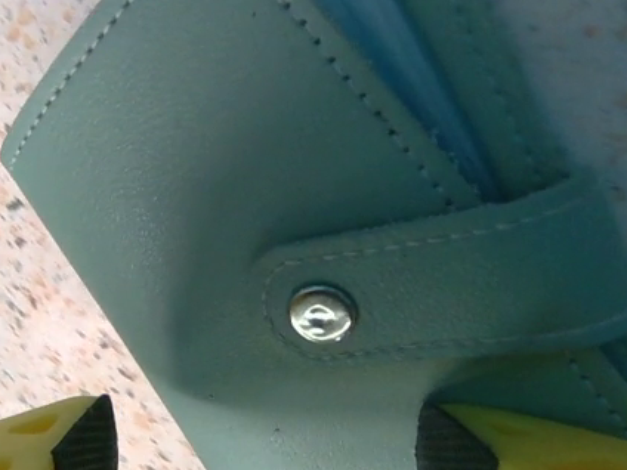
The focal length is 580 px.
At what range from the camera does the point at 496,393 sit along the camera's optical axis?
0.274ft

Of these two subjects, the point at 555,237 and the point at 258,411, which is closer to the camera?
the point at 555,237

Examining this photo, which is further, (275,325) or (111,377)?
(111,377)

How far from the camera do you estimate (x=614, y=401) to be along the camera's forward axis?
0.258 ft

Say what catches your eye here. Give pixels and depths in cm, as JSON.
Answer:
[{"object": "snapped-shut card holder", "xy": [188, 175], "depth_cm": 8.5}, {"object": "snap", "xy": [321, 312], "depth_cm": 8.4}]

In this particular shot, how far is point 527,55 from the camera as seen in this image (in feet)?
0.26

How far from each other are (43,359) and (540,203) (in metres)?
0.12

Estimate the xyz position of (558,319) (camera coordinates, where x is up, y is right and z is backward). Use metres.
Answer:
(-0.010, 0.030, -0.075)

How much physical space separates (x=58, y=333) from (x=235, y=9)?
0.10 metres

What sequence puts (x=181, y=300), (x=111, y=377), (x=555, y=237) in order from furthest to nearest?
(x=111, y=377) > (x=181, y=300) > (x=555, y=237)

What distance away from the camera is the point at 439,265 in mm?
77

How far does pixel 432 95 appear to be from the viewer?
77 mm

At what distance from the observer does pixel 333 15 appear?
0.243 feet

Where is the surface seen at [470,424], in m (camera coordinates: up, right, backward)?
(-0.025, 0.021, -0.080)

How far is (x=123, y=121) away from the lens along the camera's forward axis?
0.278 feet

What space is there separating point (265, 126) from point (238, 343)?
3.7cm

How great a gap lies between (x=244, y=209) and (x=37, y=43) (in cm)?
6.1

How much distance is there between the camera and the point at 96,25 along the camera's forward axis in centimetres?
7.9
